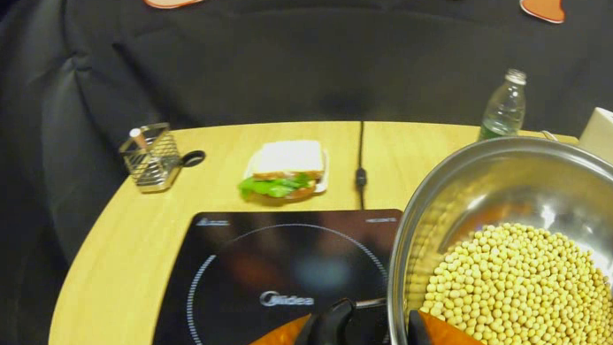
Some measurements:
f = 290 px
nearest to cam (the point at x=508, y=157|the point at x=371, y=232) ... The point at x=508, y=157.
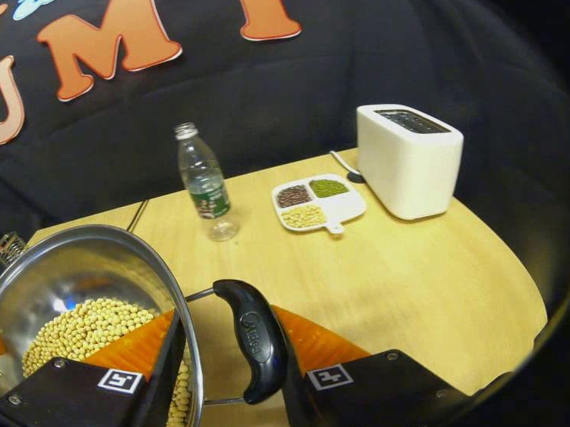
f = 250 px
nearest to cam (the point at x=412, y=223|the point at x=234, y=297) ... The point at x=234, y=297.
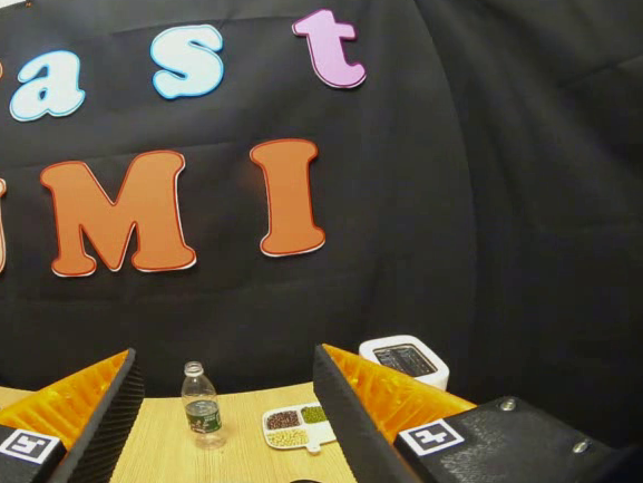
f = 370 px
nearest to cam (the point at x=123, y=203|the point at x=517, y=102) ... The point at x=123, y=203.
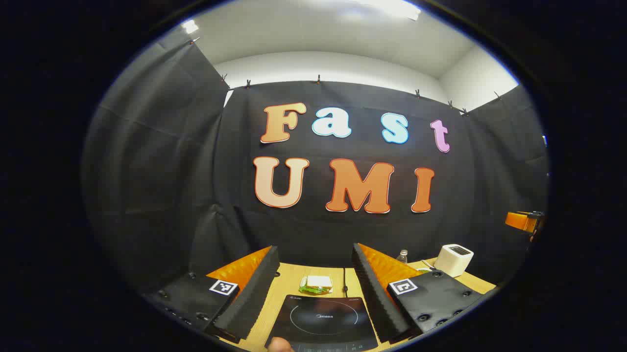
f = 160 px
nearest to cam (the point at x=400, y=74|the point at x=195, y=165) ... The point at x=195, y=165.
